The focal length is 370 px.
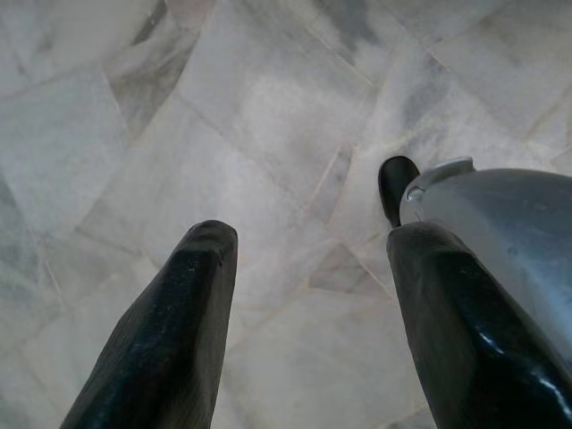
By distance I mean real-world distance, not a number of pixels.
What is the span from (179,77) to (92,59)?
183 mm

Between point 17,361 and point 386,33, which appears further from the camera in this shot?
point 17,361

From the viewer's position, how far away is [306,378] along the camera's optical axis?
66.6 centimetres

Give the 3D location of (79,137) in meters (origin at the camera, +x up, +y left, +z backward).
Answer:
(0.148, 0.412, -0.703)

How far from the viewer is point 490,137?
59.2 cm

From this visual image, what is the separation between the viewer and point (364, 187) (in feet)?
2.045

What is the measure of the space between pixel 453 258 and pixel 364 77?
1.968 ft

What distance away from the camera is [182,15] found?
0.653m

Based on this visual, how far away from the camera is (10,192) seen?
2.414 ft

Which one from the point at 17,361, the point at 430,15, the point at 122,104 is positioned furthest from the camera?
the point at 17,361

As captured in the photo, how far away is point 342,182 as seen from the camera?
628 mm

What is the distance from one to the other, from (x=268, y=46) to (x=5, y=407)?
3.160ft

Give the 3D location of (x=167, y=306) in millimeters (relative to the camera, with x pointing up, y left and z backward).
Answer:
(-16, 21, -61)

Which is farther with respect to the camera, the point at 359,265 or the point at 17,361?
the point at 17,361

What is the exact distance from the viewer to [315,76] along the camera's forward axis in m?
0.625

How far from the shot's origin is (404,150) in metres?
0.610

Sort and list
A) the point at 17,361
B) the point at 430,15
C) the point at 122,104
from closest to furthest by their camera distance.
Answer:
1. the point at 430,15
2. the point at 122,104
3. the point at 17,361

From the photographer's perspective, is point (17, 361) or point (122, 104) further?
point (17, 361)

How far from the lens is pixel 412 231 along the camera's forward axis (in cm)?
9.1

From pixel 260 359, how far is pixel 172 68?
56.6 cm

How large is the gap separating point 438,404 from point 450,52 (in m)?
0.646

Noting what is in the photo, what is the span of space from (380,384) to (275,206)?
372 millimetres

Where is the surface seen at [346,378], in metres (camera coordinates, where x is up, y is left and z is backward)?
(-0.302, -0.104, -0.654)
